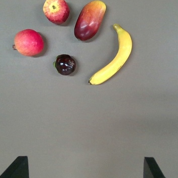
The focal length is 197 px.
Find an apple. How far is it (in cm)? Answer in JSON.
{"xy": [56, 10], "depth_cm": 52.5}
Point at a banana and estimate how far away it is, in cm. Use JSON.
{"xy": [120, 58], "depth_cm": 56.0}
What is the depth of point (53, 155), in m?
0.645
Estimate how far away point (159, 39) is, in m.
0.587
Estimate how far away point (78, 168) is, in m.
0.649
